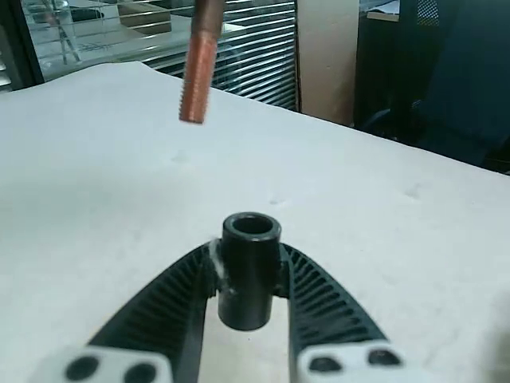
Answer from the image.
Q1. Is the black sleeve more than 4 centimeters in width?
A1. No.

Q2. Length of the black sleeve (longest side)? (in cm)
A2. 4.3 centimeters.

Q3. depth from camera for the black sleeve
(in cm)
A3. 12.2 centimeters.

